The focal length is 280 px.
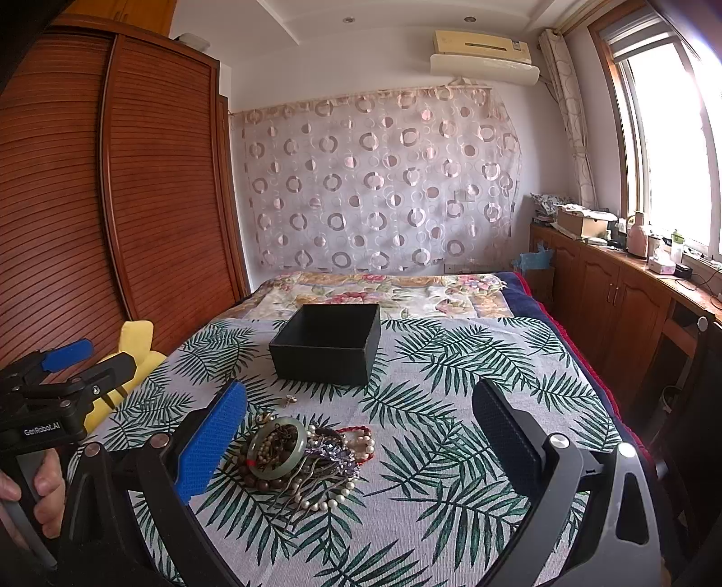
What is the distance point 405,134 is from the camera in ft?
5.947

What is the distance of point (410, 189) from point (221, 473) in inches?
83.75

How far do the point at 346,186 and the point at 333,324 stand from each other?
1.869 m

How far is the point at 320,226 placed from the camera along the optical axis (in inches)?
86.88

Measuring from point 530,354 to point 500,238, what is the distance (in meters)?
1.942

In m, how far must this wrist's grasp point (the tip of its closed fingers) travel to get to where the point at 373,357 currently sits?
0.247

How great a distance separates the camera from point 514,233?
1.957 metres

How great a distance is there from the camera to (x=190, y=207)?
1.056m

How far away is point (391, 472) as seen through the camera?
222 millimetres

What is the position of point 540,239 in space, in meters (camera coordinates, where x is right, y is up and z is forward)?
(1.377, 0.496, 1.754)

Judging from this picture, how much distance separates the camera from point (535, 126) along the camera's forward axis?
61.74 inches

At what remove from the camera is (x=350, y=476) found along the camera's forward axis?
0.198m

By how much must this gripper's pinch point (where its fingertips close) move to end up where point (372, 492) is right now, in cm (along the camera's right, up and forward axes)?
(1.1, -12.8, 7.4)

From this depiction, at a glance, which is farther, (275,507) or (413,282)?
(413,282)

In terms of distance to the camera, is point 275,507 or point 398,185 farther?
point 398,185

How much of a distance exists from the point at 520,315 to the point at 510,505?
103.3 centimetres

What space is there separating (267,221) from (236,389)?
7.850 ft

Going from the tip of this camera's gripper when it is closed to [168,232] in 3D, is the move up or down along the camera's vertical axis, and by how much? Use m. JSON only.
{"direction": "up", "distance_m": 0.339}

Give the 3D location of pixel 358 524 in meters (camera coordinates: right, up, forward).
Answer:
(-0.001, -0.178, 0.174)

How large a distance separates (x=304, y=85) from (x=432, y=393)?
247.0 centimetres

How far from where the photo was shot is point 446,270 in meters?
2.197

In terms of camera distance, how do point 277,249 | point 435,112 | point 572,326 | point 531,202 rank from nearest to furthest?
point 572,326 → point 435,112 → point 531,202 → point 277,249

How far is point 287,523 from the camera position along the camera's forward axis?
0.174m

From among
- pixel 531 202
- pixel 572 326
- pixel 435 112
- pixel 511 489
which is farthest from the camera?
pixel 531 202

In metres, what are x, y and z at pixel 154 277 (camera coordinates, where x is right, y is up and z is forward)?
(-0.803, 0.107, 0.869)

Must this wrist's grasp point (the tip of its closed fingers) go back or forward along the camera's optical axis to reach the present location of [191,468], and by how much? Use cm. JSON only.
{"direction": "back", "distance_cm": 6.7}

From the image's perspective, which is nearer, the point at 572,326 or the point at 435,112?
the point at 572,326
